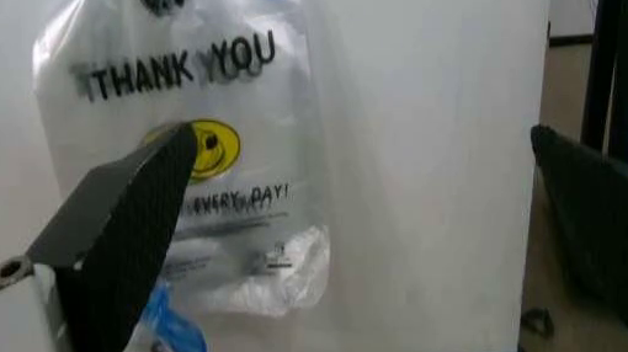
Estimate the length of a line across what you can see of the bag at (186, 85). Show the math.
Physical size ≈ 34.2 cm
Edge pixels: (39, 104), (309, 71)
Size in the image = sqrt((309 - 39)^2 + (104 - 71)^2) = 272 px
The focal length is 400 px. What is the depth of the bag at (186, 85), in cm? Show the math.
Distance = focal length * physical size / size in the image = 400 * 34.2 / 272 = 50.3 cm
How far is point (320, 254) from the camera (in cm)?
50.7
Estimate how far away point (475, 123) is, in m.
0.570
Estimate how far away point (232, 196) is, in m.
0.527
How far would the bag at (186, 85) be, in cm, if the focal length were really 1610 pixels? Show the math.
Distance = focal length * physical size / size in the image = 1610 * 34.2 / 272 = 202.4 cm
